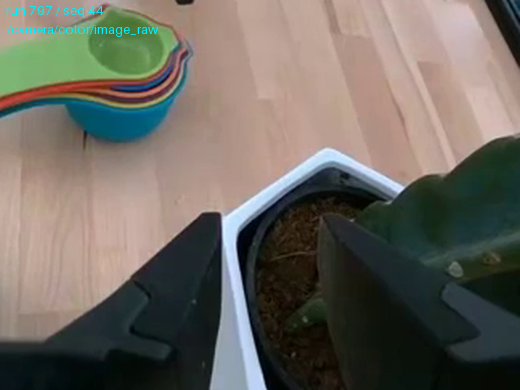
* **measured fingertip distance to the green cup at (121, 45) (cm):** 26.3
